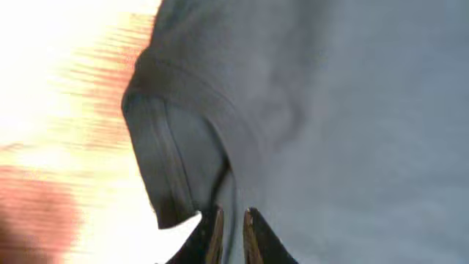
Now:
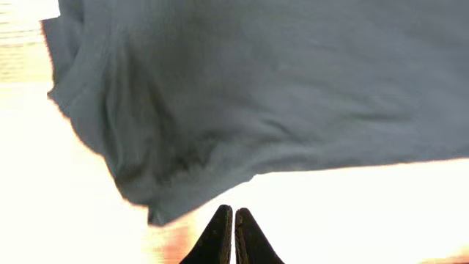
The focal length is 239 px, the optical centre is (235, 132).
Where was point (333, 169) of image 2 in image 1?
out of view
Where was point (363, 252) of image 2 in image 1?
out of view
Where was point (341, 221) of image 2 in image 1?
out of view
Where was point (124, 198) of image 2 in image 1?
out of view
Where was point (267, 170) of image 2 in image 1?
out of view
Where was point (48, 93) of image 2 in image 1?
out of view
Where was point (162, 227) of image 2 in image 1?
out of view
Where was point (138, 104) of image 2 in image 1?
out of view
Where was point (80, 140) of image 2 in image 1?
out of view
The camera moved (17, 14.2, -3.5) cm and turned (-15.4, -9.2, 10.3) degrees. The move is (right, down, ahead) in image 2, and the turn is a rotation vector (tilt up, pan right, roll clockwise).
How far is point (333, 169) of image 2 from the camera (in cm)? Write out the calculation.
In image 1: out of view, so can't triangulate
Estimated depth ≈ 31.9 cm
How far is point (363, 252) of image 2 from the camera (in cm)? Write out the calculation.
In image 1: out of view, so can't triangulate
Estimated depth ≈ 39.7 cm
